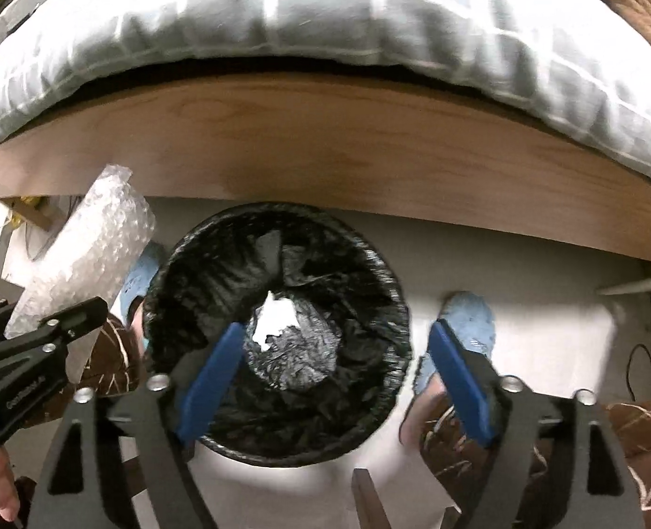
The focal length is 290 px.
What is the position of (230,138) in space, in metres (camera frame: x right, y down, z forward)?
(-0.080, -0.102, 0.213)

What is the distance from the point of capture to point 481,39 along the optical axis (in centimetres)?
9.3

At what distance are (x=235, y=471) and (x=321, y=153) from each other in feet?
1.957

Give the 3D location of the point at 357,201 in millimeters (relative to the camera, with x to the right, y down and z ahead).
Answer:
(33, -64, 290)

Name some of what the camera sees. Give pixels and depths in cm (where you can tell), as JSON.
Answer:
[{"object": "crumpled white scrap", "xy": [275, 316], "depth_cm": 51.1}, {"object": "bubble wrap", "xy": [97, 245]}, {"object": "bin", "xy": [392, 283], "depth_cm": 28.6}]

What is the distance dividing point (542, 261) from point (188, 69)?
732 millimetres

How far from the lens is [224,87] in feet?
0.524

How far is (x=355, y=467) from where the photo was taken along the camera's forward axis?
461 millimetres

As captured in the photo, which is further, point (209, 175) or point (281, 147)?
point (209, 175)

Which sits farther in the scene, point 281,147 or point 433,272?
point 433,272

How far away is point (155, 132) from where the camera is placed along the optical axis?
0.203m

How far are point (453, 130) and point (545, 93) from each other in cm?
7.6

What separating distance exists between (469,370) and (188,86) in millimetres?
227

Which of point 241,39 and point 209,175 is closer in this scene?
point 241,39

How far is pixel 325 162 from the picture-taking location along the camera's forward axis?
0.769 ft

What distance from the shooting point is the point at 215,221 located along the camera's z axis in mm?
309

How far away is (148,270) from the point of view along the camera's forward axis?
50.9 cm

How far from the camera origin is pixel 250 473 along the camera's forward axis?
46.0cm
